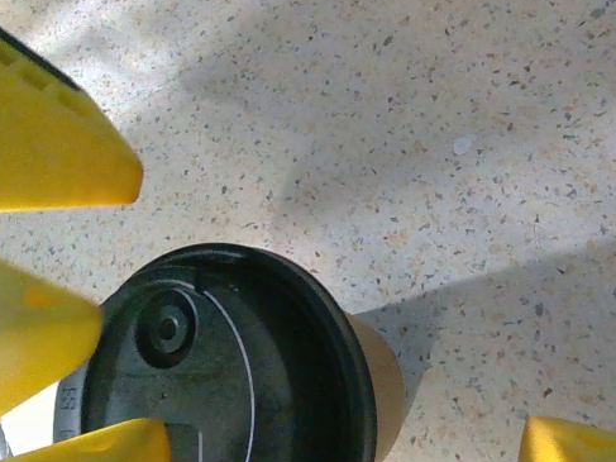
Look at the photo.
<question>What distance separates the spot at (x=538, y=281) from the camera?</question>
<answer>It's roughly 178 mm from the lens.</answer>
<question>What is the distance between the camera and the spot at (x=302, y=334)?</question>
<answer>Estimated at 110 mm.</answer>
<question>quick q: the spot at (x=574, y=19) under 150 mm from the cam?</question>
<answer>nope</answer>
<question>The spot at (x=533, y=337) — depth?</question>
<answer>Roughly 174 mm.</answer>
<question>Which is nearest the camera out of the spot at (x=6, y=453) and the spot at (x=34, y=123)?</question>
<answer>Going with the spot at (x=34, y=123).</answer>
<question>Give me the range from the camera to the spot at (x=401, y=27).</question>
<answer>I'd say 228 mm.</answer>
